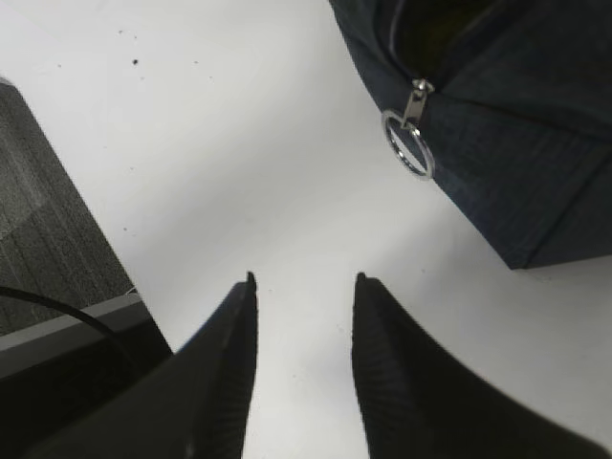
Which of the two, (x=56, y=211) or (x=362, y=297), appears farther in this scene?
(x=56, y=211)

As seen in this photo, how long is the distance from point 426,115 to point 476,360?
11.4 cm

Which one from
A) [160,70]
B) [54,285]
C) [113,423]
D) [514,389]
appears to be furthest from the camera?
[54,285]

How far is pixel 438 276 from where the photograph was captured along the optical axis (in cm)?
21.9

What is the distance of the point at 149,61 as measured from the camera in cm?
29.0

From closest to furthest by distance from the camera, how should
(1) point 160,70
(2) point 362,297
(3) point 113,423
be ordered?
(3) point 113,423 < (2) point 362,297 < (1) point 160,70

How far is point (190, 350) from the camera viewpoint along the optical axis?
0.084m

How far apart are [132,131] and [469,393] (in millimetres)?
259

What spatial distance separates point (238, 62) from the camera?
0.275 metres

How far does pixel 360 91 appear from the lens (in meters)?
0.253

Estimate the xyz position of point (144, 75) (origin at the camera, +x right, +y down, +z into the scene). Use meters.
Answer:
(-0.100, -0.084, 0.288)

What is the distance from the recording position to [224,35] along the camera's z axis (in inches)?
11.10

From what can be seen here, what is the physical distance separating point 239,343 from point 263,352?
0.464 feet

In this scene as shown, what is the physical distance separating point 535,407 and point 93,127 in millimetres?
279

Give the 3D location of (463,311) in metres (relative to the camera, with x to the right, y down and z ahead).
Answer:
(0.070, 0.045, 0.213)

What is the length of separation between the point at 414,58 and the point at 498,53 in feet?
0.089

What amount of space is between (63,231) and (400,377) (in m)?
1.358

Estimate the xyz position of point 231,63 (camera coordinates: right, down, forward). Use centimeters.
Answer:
(-4.5, -8.7, 27.6)

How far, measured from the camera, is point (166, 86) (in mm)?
283

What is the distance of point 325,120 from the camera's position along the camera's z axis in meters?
0.255

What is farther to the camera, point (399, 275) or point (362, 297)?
point (399, 275)

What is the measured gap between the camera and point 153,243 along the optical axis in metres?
0.257

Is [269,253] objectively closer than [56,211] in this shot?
Yes
